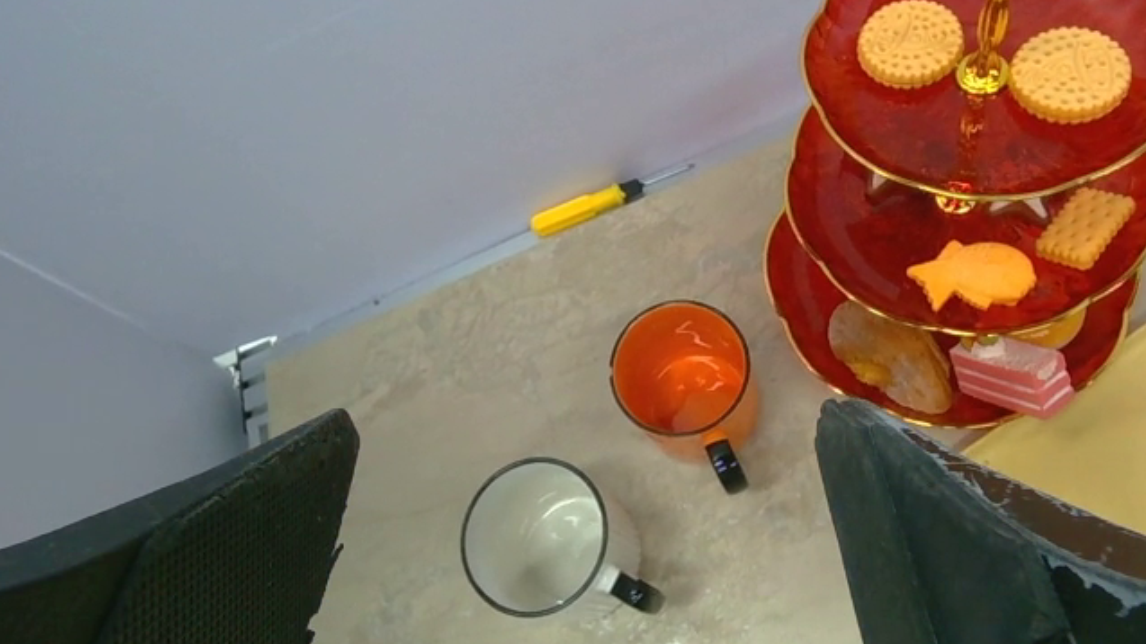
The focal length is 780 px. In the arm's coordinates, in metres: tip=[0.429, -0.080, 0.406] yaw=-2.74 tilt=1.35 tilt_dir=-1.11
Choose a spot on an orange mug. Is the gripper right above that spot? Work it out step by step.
Orange mug: pixel (682, 385)
Spot straight below the gripper: (775, 625)
Offset right in the image ≈ -0.053 m
Offset up in the image ≈ 0.161 m
Image right, in the arm's axes = (cos(yaw), sin(yaw)) = (cos(-2.74), sin(-2.74)) = (-0.920, -0.391)
Image up, in the arm's axes = (-sin(yaw), cos(yaw)) = (0.391, -0.920)
Move = offset right * image right + offset up * image up = -0.053 * (-0.920, -0.391) + 0.161 * (0.391, -0.920) = (0.112, -0.127) m
New position = tip + move = (0.429, -0.080) + (0.112, -0.127) = (0.541, -0.207) m
Distance to move = sqrt(0.112^2 + (-0.127)^2) = 0.169 m
Lined up (within 0.02 m)? 0.169 >= 0.02, so no
